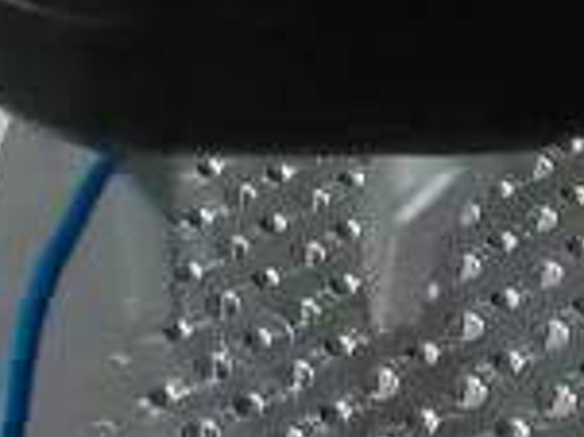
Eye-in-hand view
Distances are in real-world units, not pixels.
The direct distance between point (191,411) and point (67,411) works out to 1.1 inches.
In this image, the depth of point (466,388) is roughly 11.1 inches.
Straight-line distance, point (280,334) to point (156,330): 1.2 inches.
Between point (172,342) and point (466,388), the distance is 2.8 inches.
Point (172,342) appears at a camera distance of 11.3 inches.
